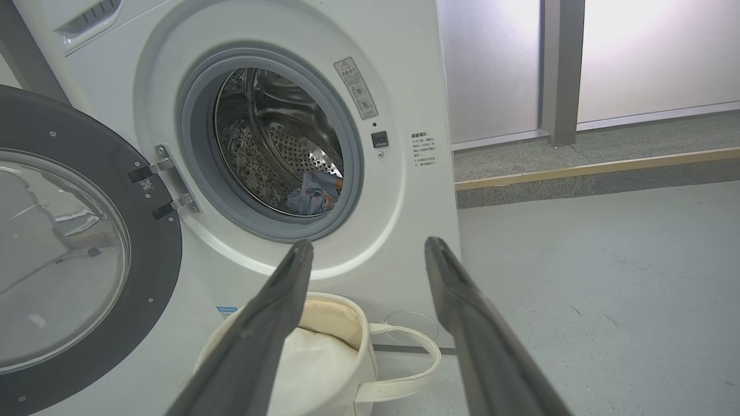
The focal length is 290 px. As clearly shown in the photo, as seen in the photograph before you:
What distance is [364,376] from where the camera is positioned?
1.324 feet

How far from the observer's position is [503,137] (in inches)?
46.95

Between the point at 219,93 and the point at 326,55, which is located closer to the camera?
the point at 326,55

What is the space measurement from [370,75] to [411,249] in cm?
26.9

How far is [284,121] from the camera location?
2.637ft

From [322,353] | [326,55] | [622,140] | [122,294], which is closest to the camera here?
[326,55]

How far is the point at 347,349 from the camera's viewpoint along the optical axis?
564 mm

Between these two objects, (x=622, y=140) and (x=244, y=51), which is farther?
(x=622, y=140)

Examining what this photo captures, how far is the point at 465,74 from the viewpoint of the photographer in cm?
110.9

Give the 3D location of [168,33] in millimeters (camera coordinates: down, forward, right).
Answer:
(-252, 399, -289)

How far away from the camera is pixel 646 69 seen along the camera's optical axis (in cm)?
98.1

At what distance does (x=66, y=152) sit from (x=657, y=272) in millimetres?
1181

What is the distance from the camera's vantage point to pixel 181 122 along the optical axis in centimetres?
47.1

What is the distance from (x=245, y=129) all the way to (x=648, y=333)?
1.05m

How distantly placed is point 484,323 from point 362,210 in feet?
1.35

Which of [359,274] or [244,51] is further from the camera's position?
[359,274]

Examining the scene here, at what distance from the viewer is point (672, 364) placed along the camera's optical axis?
1.555 ft

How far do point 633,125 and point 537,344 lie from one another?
103.0 cm

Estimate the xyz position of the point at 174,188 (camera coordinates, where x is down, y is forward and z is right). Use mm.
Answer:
(-36, 529, -363)

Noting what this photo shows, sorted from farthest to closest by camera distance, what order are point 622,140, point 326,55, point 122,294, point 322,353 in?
point 622,140
point 322,353
point 122,294
point 326,55

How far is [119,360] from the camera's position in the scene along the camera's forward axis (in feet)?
1.50

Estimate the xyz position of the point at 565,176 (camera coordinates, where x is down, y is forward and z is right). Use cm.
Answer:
(-10.7, 97.6, 69.0)

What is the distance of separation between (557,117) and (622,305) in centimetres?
72.1
